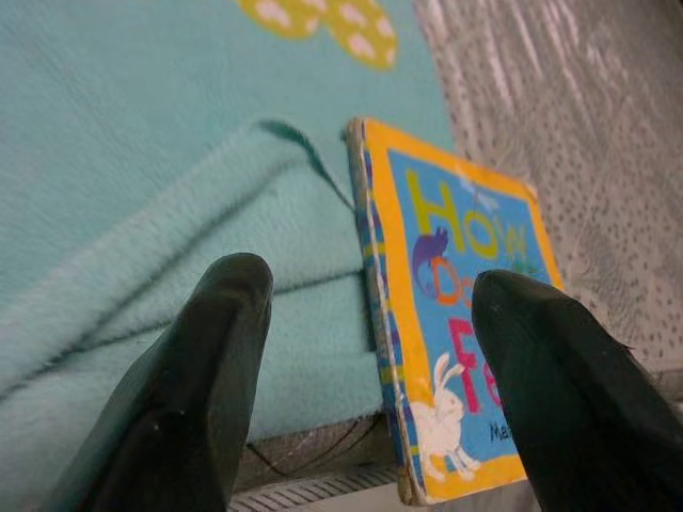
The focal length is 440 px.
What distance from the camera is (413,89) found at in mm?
295

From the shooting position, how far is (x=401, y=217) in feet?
0.718

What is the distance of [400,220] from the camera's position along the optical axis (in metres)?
0.217

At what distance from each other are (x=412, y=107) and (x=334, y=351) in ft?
0.596

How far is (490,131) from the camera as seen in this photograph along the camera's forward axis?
34.3 cm

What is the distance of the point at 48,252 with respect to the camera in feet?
0.418

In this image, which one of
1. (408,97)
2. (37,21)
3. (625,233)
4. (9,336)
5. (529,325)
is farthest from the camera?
(625,233)

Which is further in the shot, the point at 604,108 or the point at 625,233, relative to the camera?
the point at 604,108

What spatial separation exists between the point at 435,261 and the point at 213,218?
114 millimetres

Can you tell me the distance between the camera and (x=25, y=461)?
109 mm

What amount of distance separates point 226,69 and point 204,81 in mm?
17

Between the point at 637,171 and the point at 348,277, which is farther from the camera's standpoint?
the point at 637,171

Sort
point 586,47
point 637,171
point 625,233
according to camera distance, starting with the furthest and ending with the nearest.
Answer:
point 586,47
point 637,171
point 625,233

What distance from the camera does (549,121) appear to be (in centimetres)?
41.5

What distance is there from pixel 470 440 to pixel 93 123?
0.635 ft

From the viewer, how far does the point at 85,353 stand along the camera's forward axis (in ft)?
0.398

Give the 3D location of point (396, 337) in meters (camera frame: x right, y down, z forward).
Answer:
(0.021, 0.035, 0.184)

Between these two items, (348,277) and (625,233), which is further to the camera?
(625,233)

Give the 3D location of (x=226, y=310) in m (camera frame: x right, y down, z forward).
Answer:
(-0.021, 0.010, 0.075)

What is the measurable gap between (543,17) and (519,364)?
0.586 m

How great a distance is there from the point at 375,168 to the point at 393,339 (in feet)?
0.292

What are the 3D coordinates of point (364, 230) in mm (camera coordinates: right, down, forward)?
(8, -12, 204)

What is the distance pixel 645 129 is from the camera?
1.942ft
